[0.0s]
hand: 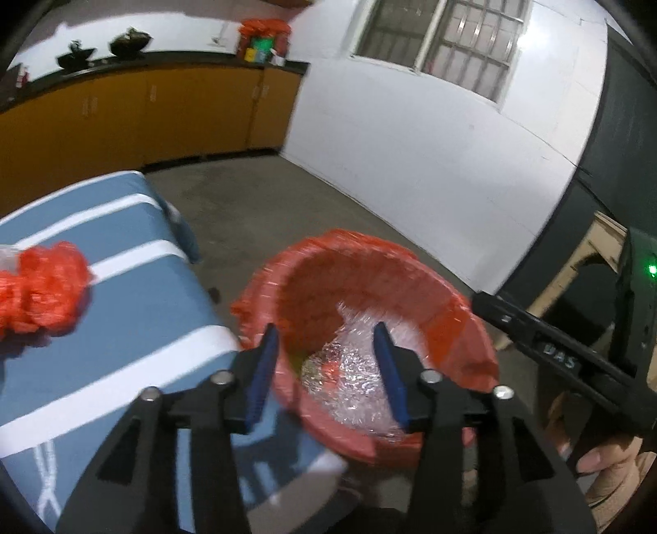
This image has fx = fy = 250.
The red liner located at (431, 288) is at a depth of 0.34 m.
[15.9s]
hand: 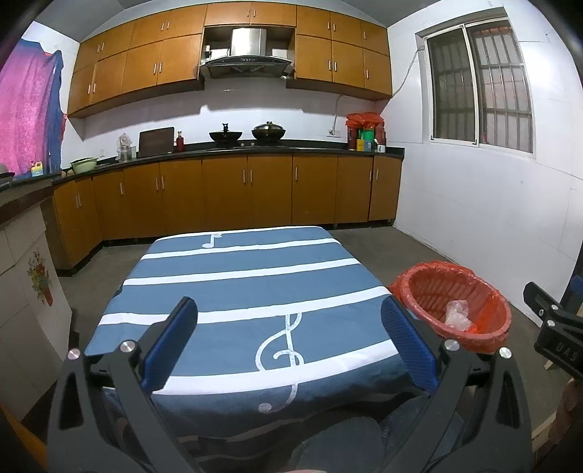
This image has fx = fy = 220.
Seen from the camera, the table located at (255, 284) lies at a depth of 0.42 m.
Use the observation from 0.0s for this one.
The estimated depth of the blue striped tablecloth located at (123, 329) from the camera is 0.15 m.
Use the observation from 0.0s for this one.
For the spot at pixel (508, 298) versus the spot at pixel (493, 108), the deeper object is the spot at pixel (508, 298).
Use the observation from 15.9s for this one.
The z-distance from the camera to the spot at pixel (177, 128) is 1.90 m.
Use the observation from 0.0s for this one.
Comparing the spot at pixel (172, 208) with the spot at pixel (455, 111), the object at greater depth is the spot at pixel (455, 111).
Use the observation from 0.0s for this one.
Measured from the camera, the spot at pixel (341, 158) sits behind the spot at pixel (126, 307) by 1.46 m.
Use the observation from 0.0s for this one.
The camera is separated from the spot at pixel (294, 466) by 0.12 m.
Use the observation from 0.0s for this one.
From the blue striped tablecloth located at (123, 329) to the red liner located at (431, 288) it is 0.37 m.
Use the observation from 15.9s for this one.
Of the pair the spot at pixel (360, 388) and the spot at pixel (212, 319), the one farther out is the spot at pixel (212, 319).
